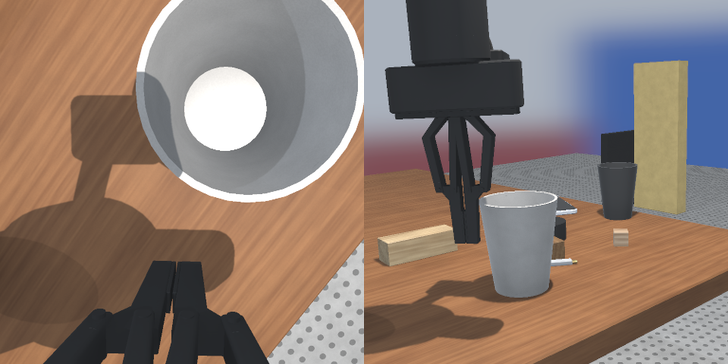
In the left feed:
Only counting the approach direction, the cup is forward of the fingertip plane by 7.5 cm.
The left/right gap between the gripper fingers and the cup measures 4.5 cm to the right.
